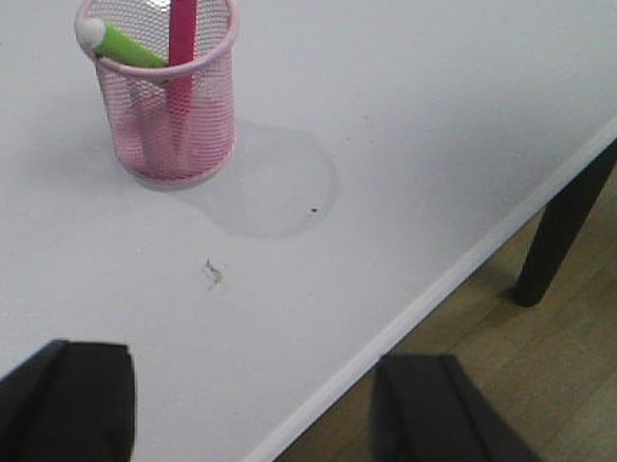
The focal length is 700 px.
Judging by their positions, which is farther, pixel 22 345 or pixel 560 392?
pixel 560 392

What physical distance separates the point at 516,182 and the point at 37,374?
39.6cm

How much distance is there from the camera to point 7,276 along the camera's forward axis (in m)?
0.394

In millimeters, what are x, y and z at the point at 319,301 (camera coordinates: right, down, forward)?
(6, 40, 398)

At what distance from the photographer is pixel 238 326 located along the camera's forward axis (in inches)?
15.18

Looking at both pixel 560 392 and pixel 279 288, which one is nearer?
pixel 279 288

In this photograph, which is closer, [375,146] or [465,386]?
[465,386]

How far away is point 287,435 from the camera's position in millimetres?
354

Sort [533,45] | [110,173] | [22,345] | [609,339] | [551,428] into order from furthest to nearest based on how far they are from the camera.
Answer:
[609,339] → [551,428] → [533,45] → [110,173] → [22,345]

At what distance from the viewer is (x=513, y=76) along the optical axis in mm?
509

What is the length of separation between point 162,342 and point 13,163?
0.537ft

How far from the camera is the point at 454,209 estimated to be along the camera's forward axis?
0.440m

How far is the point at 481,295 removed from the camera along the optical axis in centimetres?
127.5

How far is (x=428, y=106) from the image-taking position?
48.8 cm

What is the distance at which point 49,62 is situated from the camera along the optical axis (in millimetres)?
493

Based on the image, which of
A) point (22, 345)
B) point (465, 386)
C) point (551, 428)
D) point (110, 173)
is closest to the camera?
point (465, 386)

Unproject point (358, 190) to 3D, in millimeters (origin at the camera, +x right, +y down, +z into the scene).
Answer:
(31, -25, 443)

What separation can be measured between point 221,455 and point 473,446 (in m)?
0.277

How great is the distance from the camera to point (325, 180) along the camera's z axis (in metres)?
0.446

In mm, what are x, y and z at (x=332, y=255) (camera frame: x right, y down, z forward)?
(14, 14, 416)

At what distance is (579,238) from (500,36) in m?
0.915

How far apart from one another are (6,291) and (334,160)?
21.5 centimetres

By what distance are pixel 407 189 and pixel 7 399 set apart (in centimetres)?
37.3
